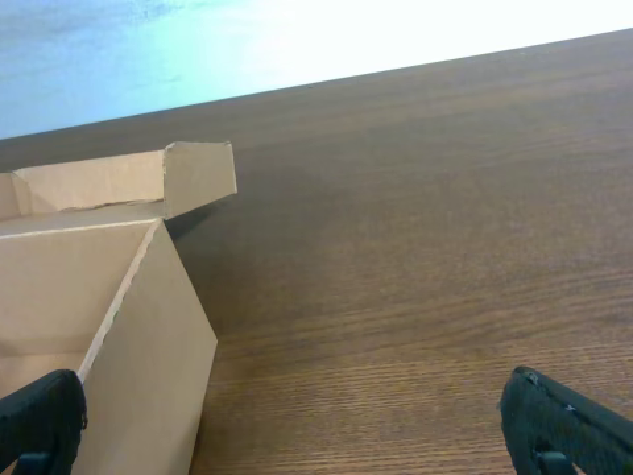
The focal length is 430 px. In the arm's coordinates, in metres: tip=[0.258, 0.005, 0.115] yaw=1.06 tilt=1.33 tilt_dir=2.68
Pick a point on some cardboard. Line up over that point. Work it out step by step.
Cardboard: at (36, 292)
Going straight down, the gripper lands: below the picture
Gap right in the picture ≈ -0.169 m
Gap up in the picture ≈ 0.120 m
Picture right, in the arm's axes = (cos(yaw), sin(yaw)) = (cos(1.06), sin(1.06)) = (0.489, 0.872)
Picture up, in the arm's axes = (-sin(yaw), cos(yaw)) = (-0.872, 0.489)
Move = gap right × picture right + gap up × picture up = -0.169 × (0.489, 0.872) + 0.120 × (-0.872, 0.489) = (-0.187, -0.089) m
Target = tip + move = (0.258, 0.005) + (-0.187, -0.089) = (0.071, -0.084) m
Distance to move = √((-0.187)² + (-0.089)²) = 0.207 m
Lined up before the move (within 0.02 m)? 0.207 ≥ 0.02, so no
